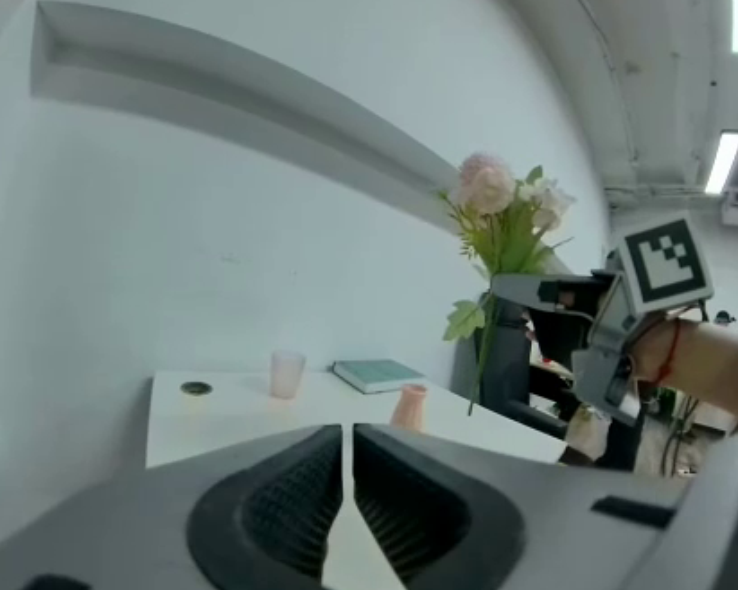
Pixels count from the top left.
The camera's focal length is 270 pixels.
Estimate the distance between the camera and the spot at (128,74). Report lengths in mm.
~384 millimeters

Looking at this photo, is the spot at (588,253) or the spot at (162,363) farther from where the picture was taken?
The spot at (588,253)

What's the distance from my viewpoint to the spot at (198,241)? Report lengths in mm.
~566 millimeters

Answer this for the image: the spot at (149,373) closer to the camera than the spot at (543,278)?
No

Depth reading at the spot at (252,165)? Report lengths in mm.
~621 millimeters

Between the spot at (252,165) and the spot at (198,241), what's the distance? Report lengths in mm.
~241 millimeters

